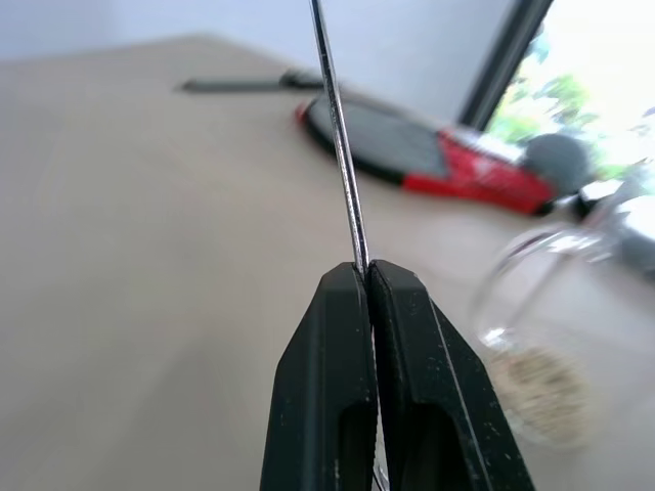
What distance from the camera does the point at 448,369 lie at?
6.2 centimetres

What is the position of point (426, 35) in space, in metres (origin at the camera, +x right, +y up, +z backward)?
(0.201, 0.437, -0.838)

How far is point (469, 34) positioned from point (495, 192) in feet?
2.177

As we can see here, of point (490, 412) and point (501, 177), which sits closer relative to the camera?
point (490, 412)

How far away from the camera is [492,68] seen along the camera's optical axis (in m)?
0.923

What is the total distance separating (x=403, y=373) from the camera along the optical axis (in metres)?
0.061

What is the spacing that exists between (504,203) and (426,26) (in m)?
0.619

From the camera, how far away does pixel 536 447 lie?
169 mm

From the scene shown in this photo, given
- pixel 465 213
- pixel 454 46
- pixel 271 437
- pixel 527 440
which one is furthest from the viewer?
pixel 454 46

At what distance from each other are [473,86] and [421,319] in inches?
39.84

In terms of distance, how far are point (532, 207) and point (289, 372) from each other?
0.370 m

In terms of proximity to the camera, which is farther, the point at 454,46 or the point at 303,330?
the point at 454,46

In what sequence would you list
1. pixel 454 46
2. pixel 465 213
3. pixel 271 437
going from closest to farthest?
pixel 271 437 < pixel 465 213 < pixel 454 46

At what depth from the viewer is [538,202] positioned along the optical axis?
1.216 ft

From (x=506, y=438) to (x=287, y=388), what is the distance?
1.26 inches

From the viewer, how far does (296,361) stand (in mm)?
65

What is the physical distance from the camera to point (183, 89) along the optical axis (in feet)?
1.380

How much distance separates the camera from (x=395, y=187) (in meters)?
0.355

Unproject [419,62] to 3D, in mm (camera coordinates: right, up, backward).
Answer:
(192, 390, -862)

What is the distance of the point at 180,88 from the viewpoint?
1.380 ft

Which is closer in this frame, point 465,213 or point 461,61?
point 465,213

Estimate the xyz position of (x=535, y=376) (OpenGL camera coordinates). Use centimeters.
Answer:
(10.4, -6.6, -20.3)

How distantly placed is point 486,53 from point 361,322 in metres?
1.024
